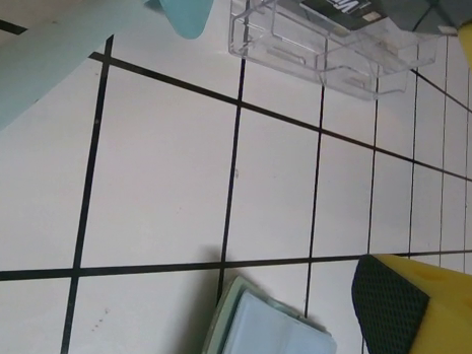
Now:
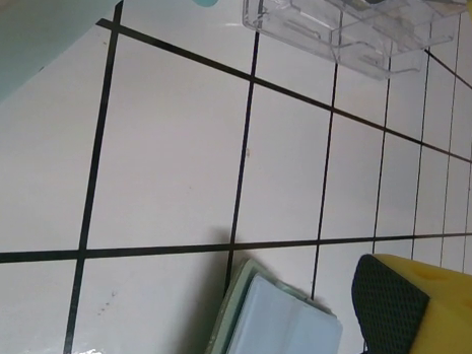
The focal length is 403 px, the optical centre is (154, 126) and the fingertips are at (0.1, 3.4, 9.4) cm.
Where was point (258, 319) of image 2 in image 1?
[249, 335]
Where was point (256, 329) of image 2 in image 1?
[247, 345]
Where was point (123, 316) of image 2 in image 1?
[116, 333]
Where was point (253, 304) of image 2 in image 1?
[243, 321]
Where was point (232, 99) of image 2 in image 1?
[220, 123]
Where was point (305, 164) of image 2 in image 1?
[294, 184]
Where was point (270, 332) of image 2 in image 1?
[262, 349]
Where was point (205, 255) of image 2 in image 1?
[196, 273]
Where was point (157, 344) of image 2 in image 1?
out of view
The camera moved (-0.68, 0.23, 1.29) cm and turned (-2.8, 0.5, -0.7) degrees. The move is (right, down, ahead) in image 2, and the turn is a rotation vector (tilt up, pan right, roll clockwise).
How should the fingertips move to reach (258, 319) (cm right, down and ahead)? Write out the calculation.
Match in image 1: (249, 335)
Lens distortion: small
With the camera's turn undone = (249, 335) rotated by (2.8, -0.5, 0.7) degrees = (241, 311)
Shift in x = 241 - 258 = -17 px
Pixels from centre = 241 - 154 = 87 px
Depth = (focal length · move right - pixels from centre · move ahead) / shift = (403 · (-0.68) - 87 · 1.29) / (-17) = (-274.04 - 112.23) / (-17) = -386.27 / (-17) = 22.7 cm
Right of the camera = (x - centre x) · depth / focal length = (258 - 154) · 22.7 / 403 = 5.9 cm
Down from the camera = (y - centre y) · depth / focal length = (319 - 126) · 22.7 / 403 = 10.9 cm
From the fingertips = (right, down, depth) - fingertips = (5.9, 10.9, 22.7) - (0.1, 3.4, 9.4) = (5.8, 7.5, 13.3) cm
Between the fingers? no
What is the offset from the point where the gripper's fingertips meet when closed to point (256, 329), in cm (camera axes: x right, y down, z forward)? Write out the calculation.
Match in image 1: (247, 345)
Lens distortion: small
With the camera's turn undone = (247, 345) rotated by (2.8, -0.5, 0.7) degrees = (239, 321)
Shift in x = 239 - 256 = -17 px
Pixels from centre = 239 - 154 = 85 px
Depth = (focal length · move right - pixels from centre · move ahead) / shift = (403 · (-0.68) - 85 · 1.29) / (-17) = (-274.04 - 109.65) / (-17) = -383.69 / (-17) = 22.6 cm
Right of the camera = (x - centre x) · depth / focal length = (256 - 154) · 22.6 / 403 = 5.7 cm
Down from the camera = (y - centre y) · depth / focal length = (329 - 126) · 22.6 / 403 = 11.4 cm
From the fingertips = (right, down, depth) - fingertips = (5.7, 11.4, 22.6) - (0.1, 3.4, 9.4) = (5.6, 8.0, 13.2) cm
Between the fingers? no
